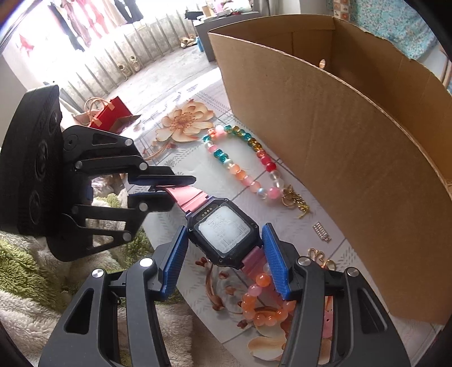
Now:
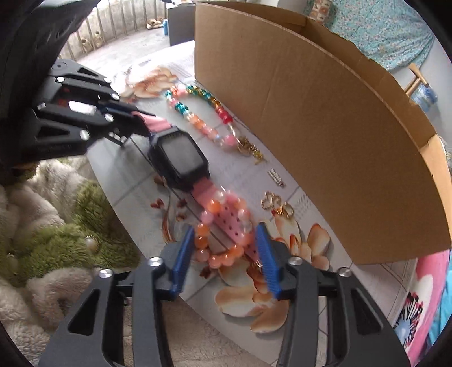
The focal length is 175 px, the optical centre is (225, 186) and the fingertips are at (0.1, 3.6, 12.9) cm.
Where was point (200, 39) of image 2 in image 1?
[224, 73]
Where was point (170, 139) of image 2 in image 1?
[207, 215]
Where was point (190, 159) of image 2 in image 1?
[233, 232]
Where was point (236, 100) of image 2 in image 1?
[278, 144]
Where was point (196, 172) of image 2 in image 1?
[243, 246]
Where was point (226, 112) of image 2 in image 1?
[268, 157]
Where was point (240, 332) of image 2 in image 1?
out of view
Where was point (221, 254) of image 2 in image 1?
[259, 310]
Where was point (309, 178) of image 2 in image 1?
[355, 230]
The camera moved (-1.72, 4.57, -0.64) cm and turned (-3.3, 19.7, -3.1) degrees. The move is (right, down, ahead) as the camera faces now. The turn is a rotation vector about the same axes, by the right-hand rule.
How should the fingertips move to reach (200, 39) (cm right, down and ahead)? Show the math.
Same point in image 1: (224, 73)
Lens distortion: too large to triangulate
Depth ~ 14.7 cm
Right of the camera ~ -2.9 cm
Down from the camera ~ -17.2 cm
Offset = (right, down, depth) - fingertips = (-2.9, -17.2, 14.7) - (0.1, 3.6, 12.9) = (-3.0, -20.8, 1.8) cm
Would the fingertips close on that exact spot? no
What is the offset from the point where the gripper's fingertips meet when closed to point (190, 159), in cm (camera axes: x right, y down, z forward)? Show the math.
Same point in image 1: (233, 232)
Lens distortion: small
Corrected for the turn = (233, 232) rotated by (3.3, -19.7, 3.1) degrees = (169, 222)
Disparity in y = 222 - 159 = 63 px
Pixels from centre = 222 - 186 = 36 px
Depth = (focal length * move down - pixels from centre * move ahead) / disparity = (175 * 4.57 - 36 * (-0.64)) / 63 = (799.75 - (-23.04)) / 63 = 822.79 / 63 = 13.1 cm
Right of the camera = (x - centre x) * depth / focal length = (190 - 225) * 13.1 / 175 = -2.6 cm
Down from the camera = (y - centre y) * depth / focal length = (159 - 186) * 13.1 / 175 = -2.0 cm
Offset = (right, down, depth) - fingertips = (-2.6, -2.0, 13.1) - (0.1, 3.6, 12.9) = (-2.7, -5.6, 0.2) cm
Would the fingertips close on that exact spot? no
